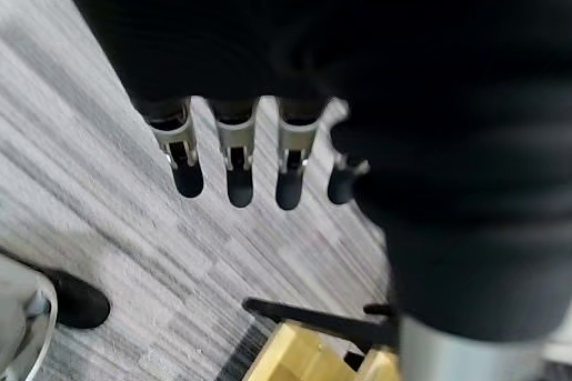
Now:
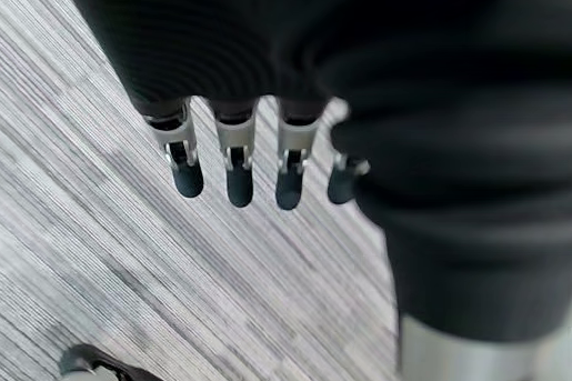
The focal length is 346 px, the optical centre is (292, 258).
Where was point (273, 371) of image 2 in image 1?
[207, 273]
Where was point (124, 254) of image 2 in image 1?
[26, 145]
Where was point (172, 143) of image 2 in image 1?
on the gripper
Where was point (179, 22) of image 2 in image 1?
on the gripper
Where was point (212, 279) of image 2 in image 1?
[133, 177]
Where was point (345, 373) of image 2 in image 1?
[279, 276]
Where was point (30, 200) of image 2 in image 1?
out of view
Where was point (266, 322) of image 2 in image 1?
[196, 225]
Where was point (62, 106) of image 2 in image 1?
out of view
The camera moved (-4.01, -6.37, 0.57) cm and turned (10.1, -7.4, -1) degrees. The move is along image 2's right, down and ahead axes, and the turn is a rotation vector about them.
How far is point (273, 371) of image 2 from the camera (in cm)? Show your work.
Match in image 1: (207, 273)
Lens distortion: small
Without the rotation = (207, 273) rotated by (-10.1, 7.4, 1) degrees = (251, 333)
Disparity in y = 333 - 371 = -38 px
Pixels from centre = 333 - 258 = 75 px
Depth = (focal length · move down - pixels from centre · move ahead) / disparity = (346 · (-6.37) - 75 · 0.57) / (-38) = (-2204.02 - 42.75) / (-38) = -2246.77 / (-38) = 59.1 cm
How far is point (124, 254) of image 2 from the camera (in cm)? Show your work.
Match in image 1: (26, 145)
Lens distortion: small
Without the rotation = (26, 145) rotated by (-10.1, 7.4, 1) degrees = (101, 212)
Disparity in y = 212 - 254 = -42 px
Pixels from centre = 212 - 258 = -46 px
Depth = (focal length · move down - pixels from centre · move ahead) / disparity = (346 · (-6.37) - (-46) · 0.57) / (-42) = (-2204.02 - (-26.22)) / (-42) = -2177.8 / (-42) = 51.9 cm
